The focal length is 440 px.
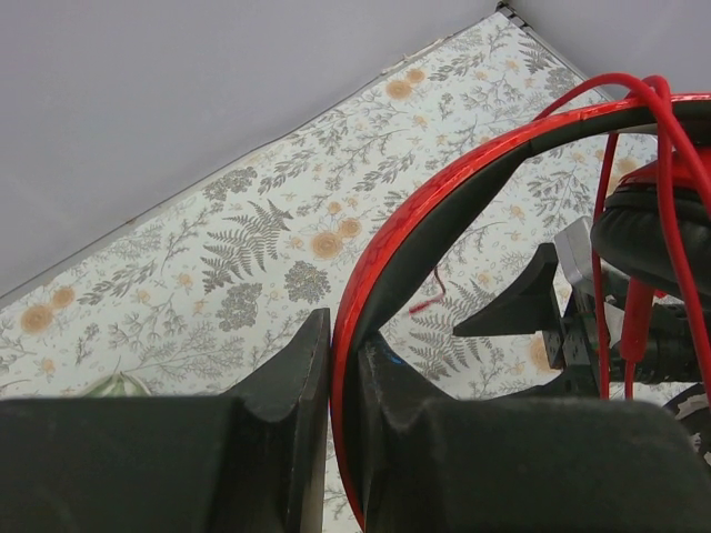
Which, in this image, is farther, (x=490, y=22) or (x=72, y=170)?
(x=490, y=22)

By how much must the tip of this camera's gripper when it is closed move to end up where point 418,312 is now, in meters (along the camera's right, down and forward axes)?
(0.093, 0.036, 0.410)

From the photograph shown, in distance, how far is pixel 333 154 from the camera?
646mm

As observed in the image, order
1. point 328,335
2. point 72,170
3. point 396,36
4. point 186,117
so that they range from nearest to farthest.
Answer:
1. point 328,335
2. point 72,170
3. point 186,117
4. point 396,36

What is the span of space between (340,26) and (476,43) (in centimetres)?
27.1

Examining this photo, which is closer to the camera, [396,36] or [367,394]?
[367,394]

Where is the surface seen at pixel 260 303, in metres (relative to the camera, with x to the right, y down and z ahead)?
(-0.111, 0.043, 0.564)

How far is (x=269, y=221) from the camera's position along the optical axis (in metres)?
0.607

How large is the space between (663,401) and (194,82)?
0.680 m

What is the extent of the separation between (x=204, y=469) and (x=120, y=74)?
0.527 m

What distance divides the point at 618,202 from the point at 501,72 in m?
0.663

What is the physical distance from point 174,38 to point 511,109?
0.491m

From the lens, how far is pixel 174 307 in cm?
56.3

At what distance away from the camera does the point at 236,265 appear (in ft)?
1.913

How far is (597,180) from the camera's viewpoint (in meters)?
0.630

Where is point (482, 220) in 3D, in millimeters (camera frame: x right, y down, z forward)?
(190, -70, 607)

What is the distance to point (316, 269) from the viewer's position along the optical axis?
0.581m

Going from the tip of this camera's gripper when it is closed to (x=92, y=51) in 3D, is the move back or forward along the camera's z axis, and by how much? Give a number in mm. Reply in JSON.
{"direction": "forward", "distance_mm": 270}

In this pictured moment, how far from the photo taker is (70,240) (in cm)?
58.4

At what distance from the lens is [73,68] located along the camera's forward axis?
1.383 feet

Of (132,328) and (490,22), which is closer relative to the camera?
(132,328)

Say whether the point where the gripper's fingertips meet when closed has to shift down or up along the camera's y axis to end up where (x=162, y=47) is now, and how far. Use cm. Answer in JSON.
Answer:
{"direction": "up", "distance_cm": 25.5}

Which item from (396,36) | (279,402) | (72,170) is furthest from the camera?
(396,36)

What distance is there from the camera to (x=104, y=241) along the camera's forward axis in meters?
0.612

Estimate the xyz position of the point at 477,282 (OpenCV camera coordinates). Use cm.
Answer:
(17.2, 1.6, 57.4)

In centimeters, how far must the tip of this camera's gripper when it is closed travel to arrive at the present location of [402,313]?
41.7

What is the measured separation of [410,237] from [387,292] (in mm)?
16
